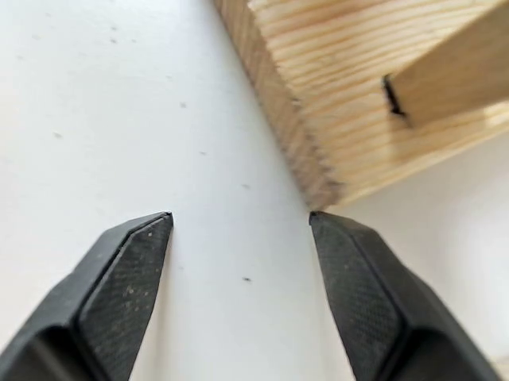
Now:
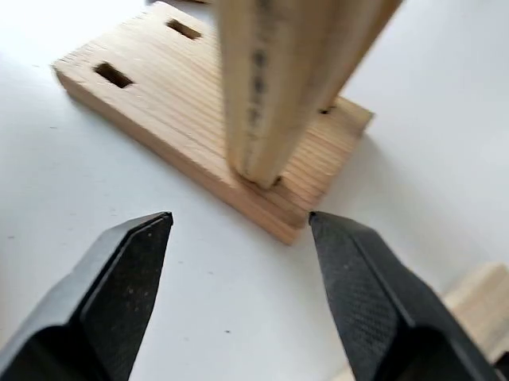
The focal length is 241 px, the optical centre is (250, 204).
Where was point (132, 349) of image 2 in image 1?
on the gripper
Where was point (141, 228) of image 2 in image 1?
on the gripper
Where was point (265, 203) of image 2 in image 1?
moved
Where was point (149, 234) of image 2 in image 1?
on the gripper
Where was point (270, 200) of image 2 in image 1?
moved
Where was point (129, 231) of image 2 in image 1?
on the gripper
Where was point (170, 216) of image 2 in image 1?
on the gripper
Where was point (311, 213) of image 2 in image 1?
on the gripper
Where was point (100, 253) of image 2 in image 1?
on the gripper
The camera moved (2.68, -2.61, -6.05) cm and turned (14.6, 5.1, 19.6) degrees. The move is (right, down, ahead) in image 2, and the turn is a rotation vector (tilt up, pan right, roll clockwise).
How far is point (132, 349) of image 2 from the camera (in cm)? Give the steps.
In image 1: it moves with the camera, so can't triangulate
Estimated depth ≈ 6.8 cm
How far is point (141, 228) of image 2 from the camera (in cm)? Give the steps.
In image 1: it moves with the camera, so can't triangulate
Estimated depth ≈ 7.7 cm
